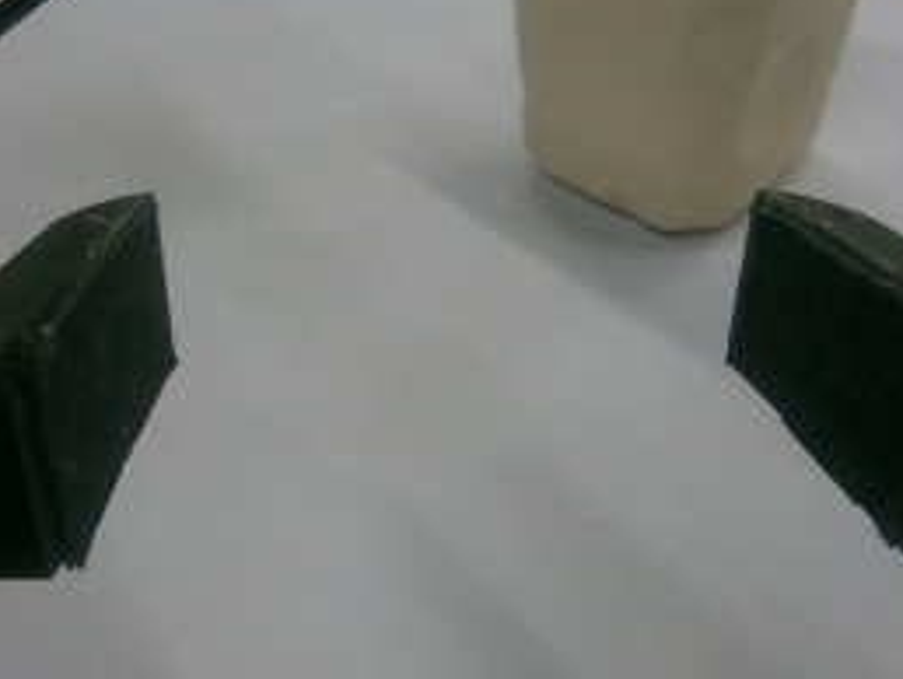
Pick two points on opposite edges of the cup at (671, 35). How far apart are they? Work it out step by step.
Physical span ~ 9.5 cm
Opposite edges: (519, 35), (845, 35)
Span in pixels = 845 - 519 = 326 px
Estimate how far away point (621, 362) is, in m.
0.213
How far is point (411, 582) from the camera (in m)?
0.177
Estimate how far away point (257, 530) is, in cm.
19.3
